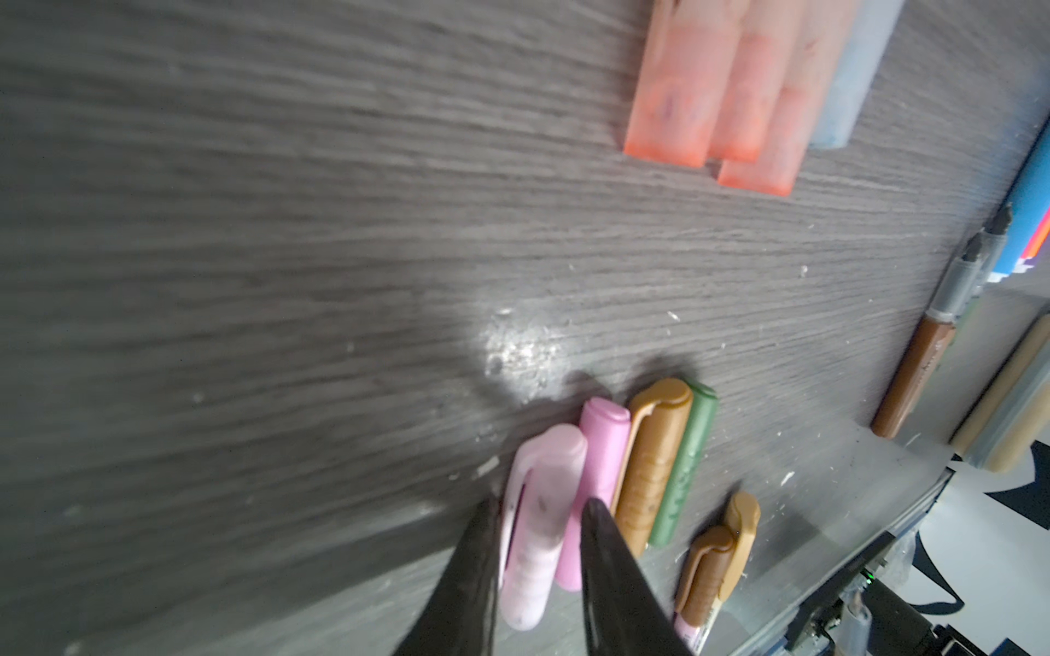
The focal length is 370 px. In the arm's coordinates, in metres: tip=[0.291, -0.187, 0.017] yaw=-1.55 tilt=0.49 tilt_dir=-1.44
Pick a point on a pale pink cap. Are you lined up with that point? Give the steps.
Pale pink cap: pixel (546, 482)
Going straight down, the gripper lands at: (534, 525)
Offset right in the image ≈ 0.002 m
Offset up in the image ≈ 0.014 m
Image right, in the arm's axes = (cos(yaw), sin(yaw)) = (cos(-1.55), sin(-1.55)) = (0.021, -1.000)
Image up, in the arm's axes = (-sin(yaw), cos(yaw)) = (1.000, 0.021)
Move = offset right × image right + offset up × image up = 0.002 × (0.021, -1.000) + 0.014 × (1.000, 0.021) = (0.014, -0.002) m
New position = tip + move = (0.291, -0.187) + (0.014, -0.002) = (0.305, -0.189) m
Distance to move = √(0.014² + (-0.002)²) = 0.014 m
Lined up (within 0.02 m)? 0.014 < 0.02, so yes
